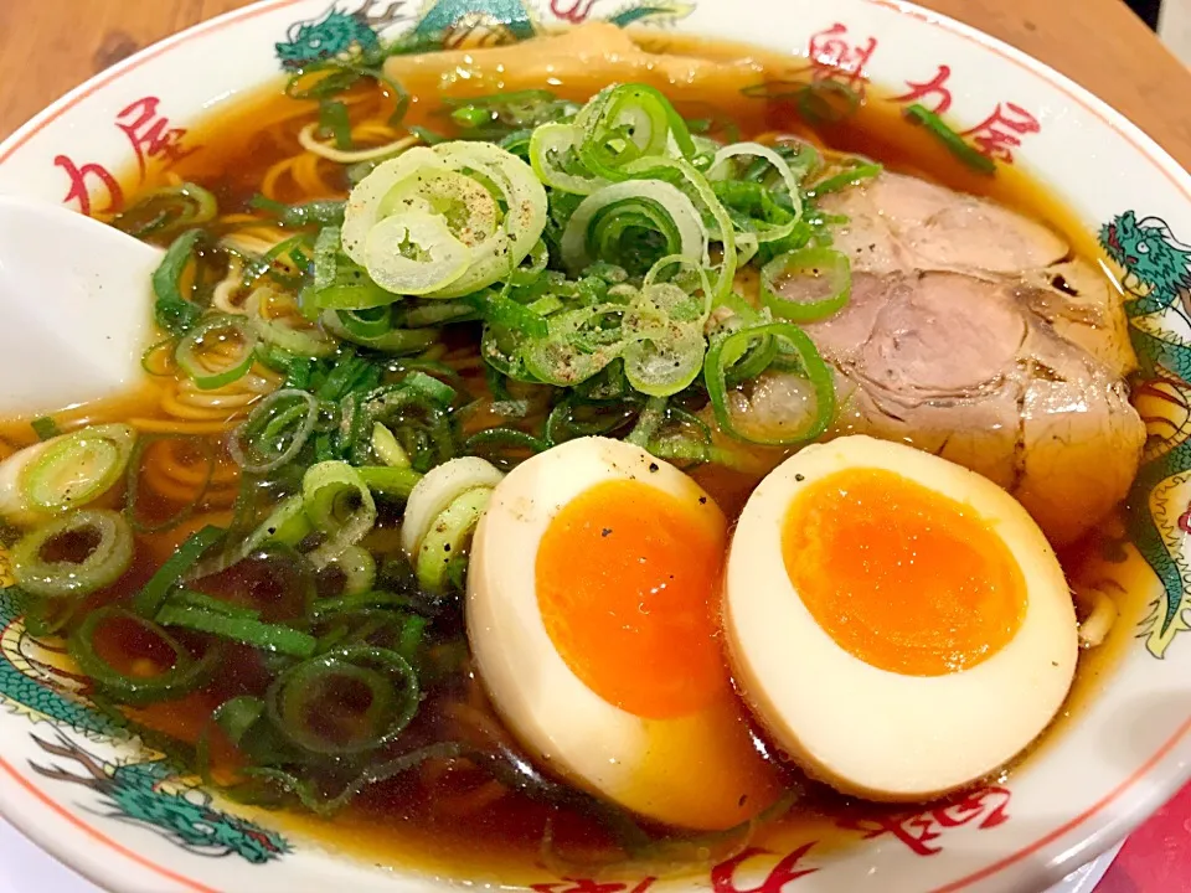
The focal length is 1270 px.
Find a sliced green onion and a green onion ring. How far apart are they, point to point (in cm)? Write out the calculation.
Sliced green onion: pixel (444, 220), depth ≈ 18.7 cm
Green onion ring: pixel (72, 571), depth ≈ 17.5 cm
Gap in the image plane ≈ 7.1 cm
Depth gap = 18.7 − 17.5 = 1.2 cm
Total distance = √(gap in the image plane² + depth gap²) = √(7.1² + 1.2²) = 7.2 cm
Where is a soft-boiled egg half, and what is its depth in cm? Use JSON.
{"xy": [615, 631], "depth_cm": 15.7}
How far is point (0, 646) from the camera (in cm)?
16.2
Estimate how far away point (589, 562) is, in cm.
16.0
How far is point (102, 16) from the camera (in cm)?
27.6
